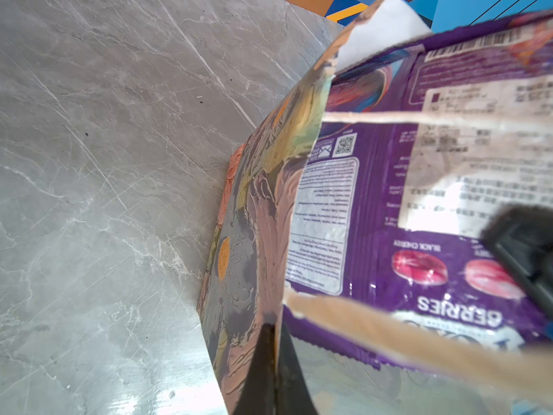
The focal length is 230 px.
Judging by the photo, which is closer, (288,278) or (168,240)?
(288,278)

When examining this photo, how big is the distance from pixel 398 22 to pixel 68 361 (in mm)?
398

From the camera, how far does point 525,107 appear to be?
80 millimetres

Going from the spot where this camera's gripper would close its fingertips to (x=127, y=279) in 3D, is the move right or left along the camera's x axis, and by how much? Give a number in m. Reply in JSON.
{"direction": "left", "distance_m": 0.181}

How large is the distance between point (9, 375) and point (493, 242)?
40.3 cm

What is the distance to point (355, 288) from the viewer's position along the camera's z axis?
0.335ft

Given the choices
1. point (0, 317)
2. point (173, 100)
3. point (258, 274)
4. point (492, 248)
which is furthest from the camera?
point (173, 100)

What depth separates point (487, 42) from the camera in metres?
0.10

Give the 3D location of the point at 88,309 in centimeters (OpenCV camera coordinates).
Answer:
(-21.4, 10.9, 26.7)

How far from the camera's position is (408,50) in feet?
0.39

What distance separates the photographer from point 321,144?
0.13 metres

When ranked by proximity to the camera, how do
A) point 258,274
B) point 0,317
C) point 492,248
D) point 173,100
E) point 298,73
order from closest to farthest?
point 492,248
point 258,274
point 0,317
point 173,100
point 298,73

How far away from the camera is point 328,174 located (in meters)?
0.12

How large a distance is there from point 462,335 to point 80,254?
350mm

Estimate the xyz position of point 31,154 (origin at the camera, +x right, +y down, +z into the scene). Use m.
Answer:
(-0.287, -0.058, 0.270)

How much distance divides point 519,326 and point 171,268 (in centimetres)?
31.7

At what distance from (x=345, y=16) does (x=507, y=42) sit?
51.9 cm

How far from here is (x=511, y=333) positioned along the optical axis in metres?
0.08

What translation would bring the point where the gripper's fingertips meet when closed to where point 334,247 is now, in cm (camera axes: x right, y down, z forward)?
(2.8, -3.2, 1.3)

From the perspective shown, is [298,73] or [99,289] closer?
[99,289]

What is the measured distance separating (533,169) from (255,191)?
0.11 meters

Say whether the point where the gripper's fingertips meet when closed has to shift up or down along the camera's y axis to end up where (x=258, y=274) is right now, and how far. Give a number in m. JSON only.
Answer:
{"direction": "up", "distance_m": 0.020}

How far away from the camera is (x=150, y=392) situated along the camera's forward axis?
276 millimetres

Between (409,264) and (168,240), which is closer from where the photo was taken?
(409,264)

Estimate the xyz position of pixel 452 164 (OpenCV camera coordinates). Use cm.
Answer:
(6.5, -1.5, 8.5)

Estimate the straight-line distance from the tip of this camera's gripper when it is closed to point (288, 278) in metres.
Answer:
0.03

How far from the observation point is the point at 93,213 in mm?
283
